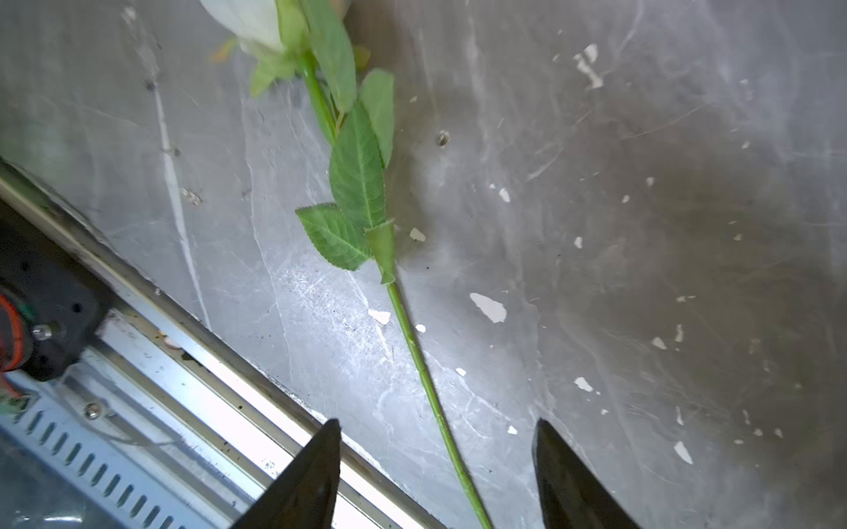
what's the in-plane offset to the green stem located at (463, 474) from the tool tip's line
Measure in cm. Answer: 1.9 cm right, 11.5 cm down
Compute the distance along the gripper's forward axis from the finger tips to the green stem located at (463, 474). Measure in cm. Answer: about 5.6 cm
